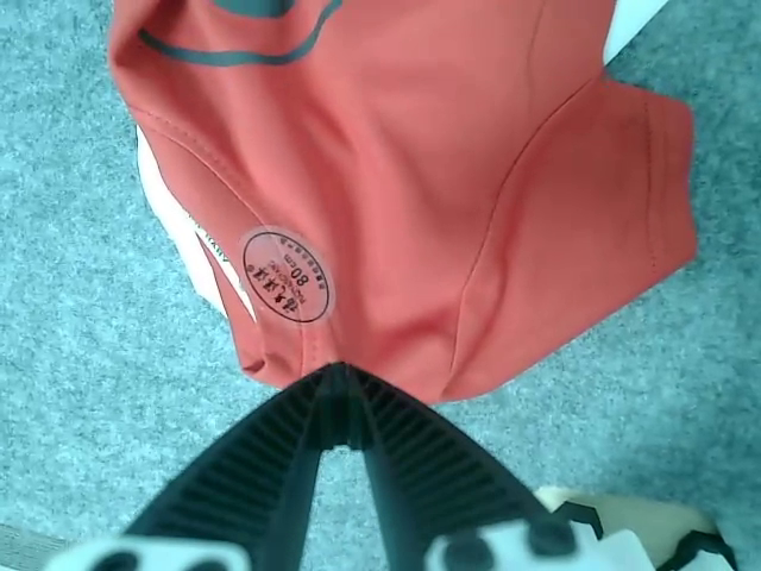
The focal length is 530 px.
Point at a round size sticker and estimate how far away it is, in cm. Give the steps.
Position in the image: (287, 274)
Edge pixels: (254, 232), (318, 318)
Apparent span = sqrt((318 - 254)^2 + (318 - 232)^2) = 107 px
Actual span: about 3.5 cm
Depth = focal length * actual span / apparent span = 530 * 3.5 / 107 = 17.3 cm
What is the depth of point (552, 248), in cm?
20.0
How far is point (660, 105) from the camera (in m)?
0.193
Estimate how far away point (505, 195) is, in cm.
19.4
